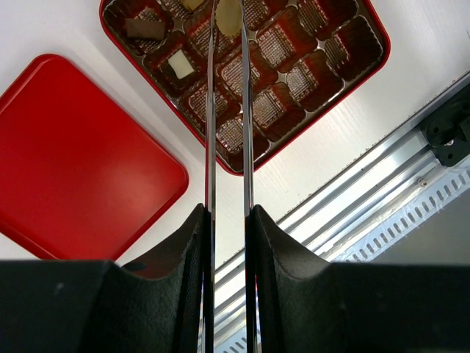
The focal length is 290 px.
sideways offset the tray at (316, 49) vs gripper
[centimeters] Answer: Right by 7.4 centimetres.
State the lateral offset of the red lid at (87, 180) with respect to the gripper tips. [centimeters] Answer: Left by 15.4 centimetres.
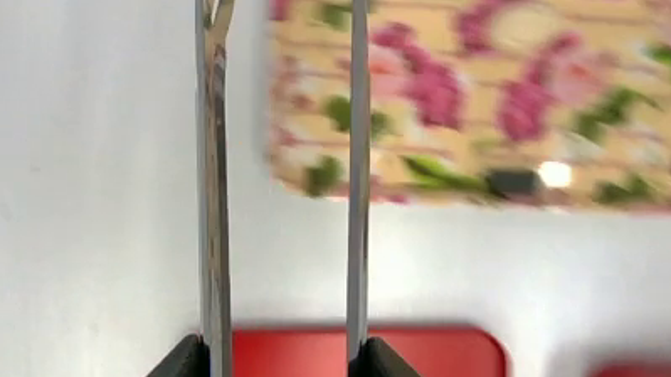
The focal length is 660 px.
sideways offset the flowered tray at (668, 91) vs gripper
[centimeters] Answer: Right by 20.7 centimetres.
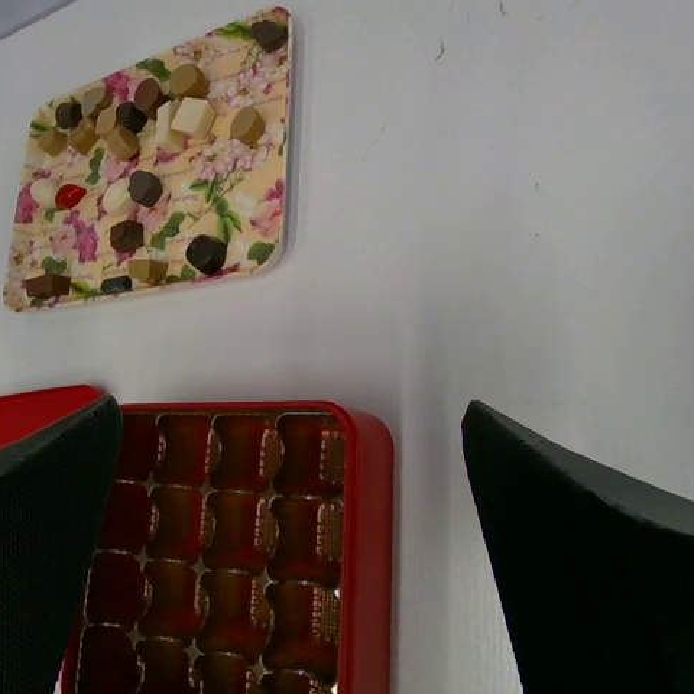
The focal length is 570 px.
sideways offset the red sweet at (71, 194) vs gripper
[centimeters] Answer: Left by 20.2 centimetres.
